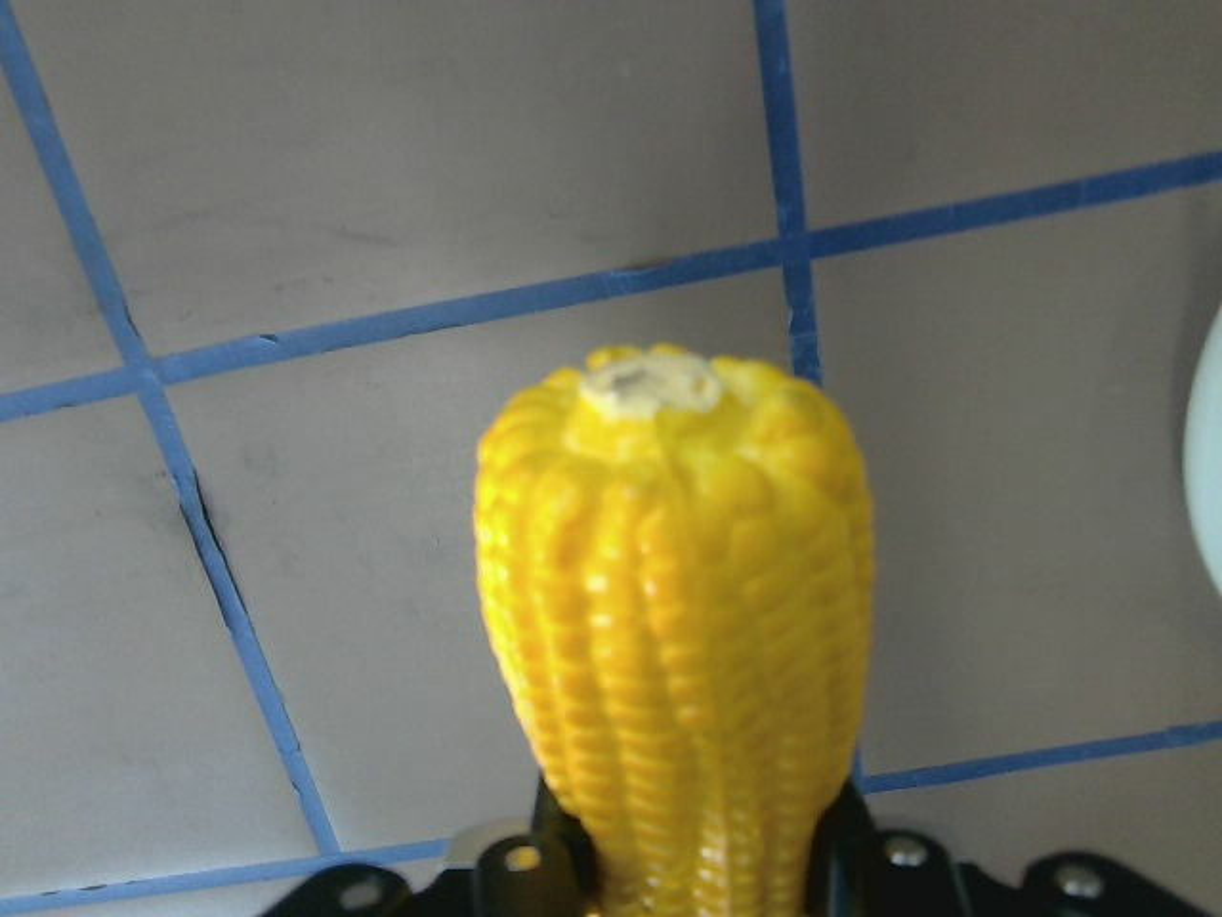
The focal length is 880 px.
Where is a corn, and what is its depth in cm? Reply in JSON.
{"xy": [676, 535], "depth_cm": 10.4}
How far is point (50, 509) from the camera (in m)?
0.329
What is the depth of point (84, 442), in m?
0.319
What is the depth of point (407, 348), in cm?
30.5
